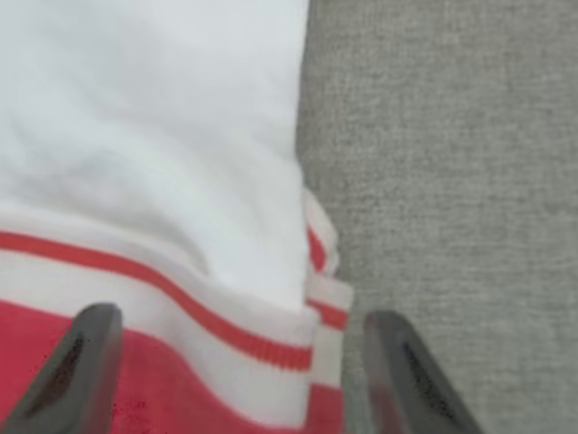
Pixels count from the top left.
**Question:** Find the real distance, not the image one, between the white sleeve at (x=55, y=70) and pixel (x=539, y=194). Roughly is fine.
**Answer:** approx. 10 cm

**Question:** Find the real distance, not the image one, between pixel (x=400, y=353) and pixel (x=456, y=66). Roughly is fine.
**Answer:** approx. 8 cm

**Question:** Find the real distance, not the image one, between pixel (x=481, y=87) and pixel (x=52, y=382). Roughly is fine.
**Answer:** approx. 11 cm

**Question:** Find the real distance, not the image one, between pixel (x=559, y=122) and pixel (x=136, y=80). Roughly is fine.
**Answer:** approx. 9 cm

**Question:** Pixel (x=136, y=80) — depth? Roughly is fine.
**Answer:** approx. 14 cm

